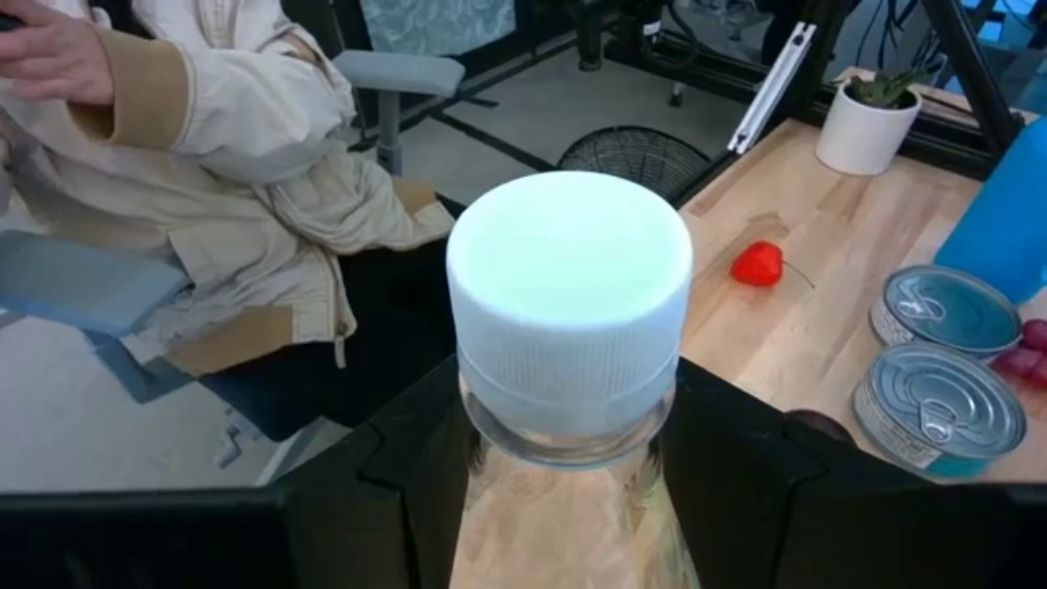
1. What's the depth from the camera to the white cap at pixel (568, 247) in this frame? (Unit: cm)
Looks like 6.3 cm.
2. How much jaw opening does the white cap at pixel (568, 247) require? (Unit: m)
Something like 0.027 m.
